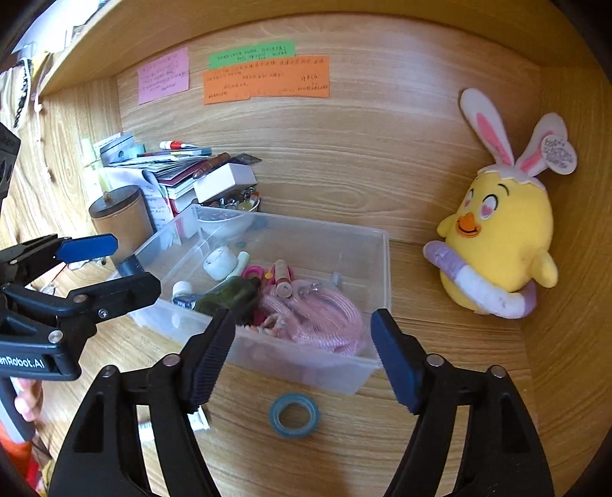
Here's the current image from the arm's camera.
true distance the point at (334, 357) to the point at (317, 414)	6 centimetres
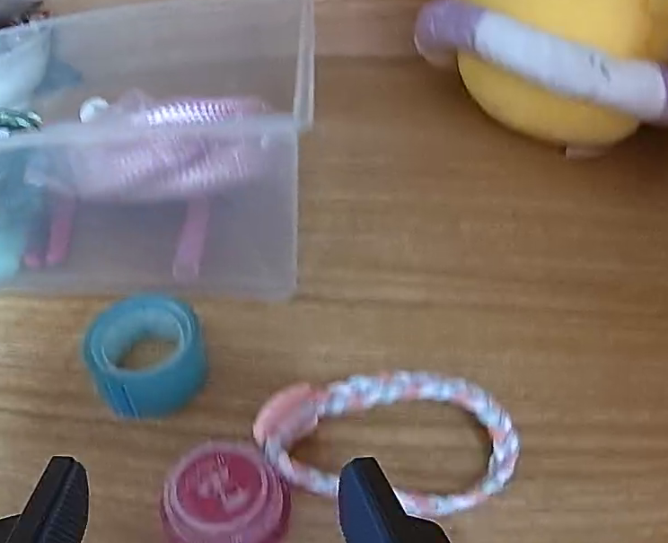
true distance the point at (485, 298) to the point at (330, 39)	26 centimetres
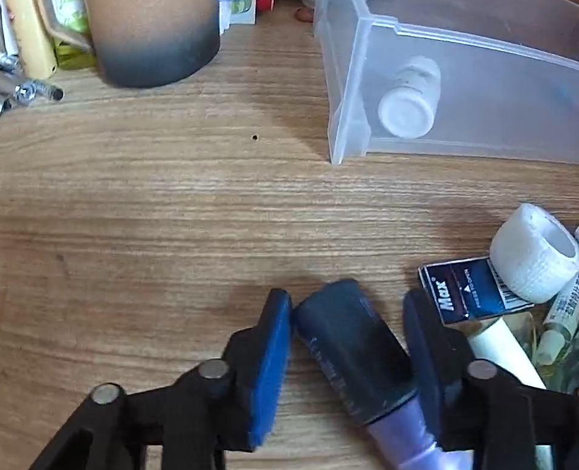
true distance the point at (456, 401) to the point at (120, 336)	12 centimetres
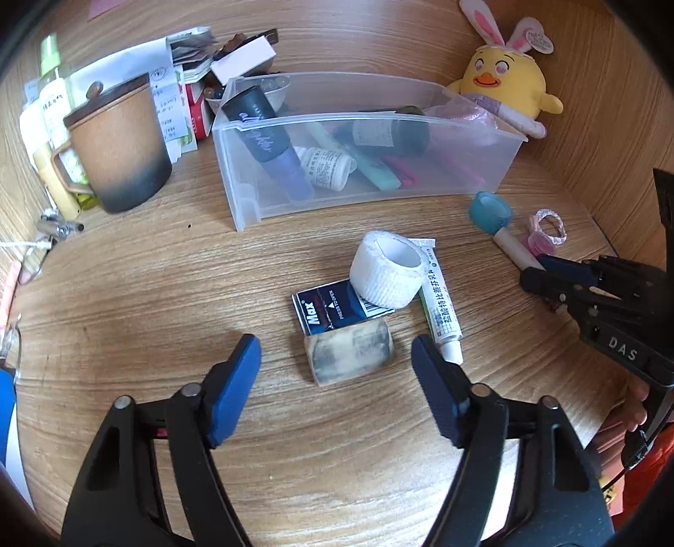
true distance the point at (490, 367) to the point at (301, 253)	13 centimetres
